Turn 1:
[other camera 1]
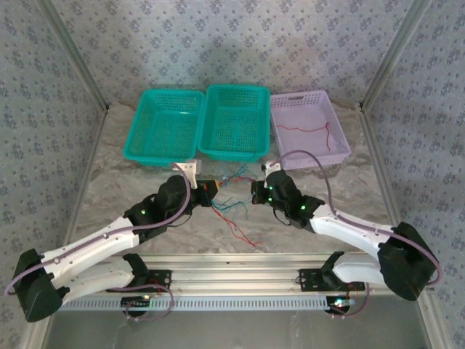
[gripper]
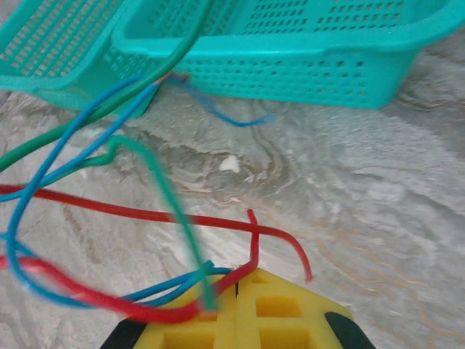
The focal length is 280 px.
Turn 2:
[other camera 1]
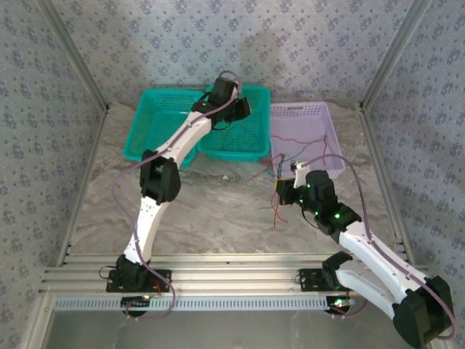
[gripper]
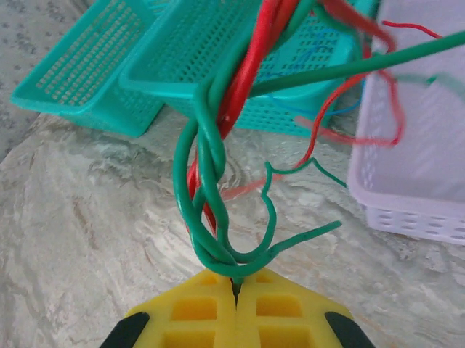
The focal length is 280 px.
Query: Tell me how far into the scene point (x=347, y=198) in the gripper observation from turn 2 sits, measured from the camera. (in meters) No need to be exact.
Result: 0.26 meters
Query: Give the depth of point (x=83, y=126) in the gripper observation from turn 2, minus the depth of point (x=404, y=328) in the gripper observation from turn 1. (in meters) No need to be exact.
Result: 0.35 meters
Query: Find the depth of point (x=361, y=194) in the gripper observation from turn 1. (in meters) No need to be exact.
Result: 0.21 meters
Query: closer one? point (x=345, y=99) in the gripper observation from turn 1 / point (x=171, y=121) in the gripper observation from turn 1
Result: point (x=345, y=99) in the gripper observation from turn 1
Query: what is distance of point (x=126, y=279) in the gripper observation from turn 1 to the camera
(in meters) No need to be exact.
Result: 0.26 meters
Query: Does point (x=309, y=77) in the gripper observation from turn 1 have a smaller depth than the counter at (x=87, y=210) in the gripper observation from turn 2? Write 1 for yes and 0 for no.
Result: 1
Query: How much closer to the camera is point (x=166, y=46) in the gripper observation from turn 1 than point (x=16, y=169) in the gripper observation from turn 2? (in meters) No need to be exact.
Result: 0.35 meters
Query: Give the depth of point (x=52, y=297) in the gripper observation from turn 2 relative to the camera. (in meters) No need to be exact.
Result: 0.34 meters
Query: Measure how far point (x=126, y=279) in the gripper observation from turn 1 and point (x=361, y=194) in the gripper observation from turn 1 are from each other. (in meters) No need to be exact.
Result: 0.22 meters
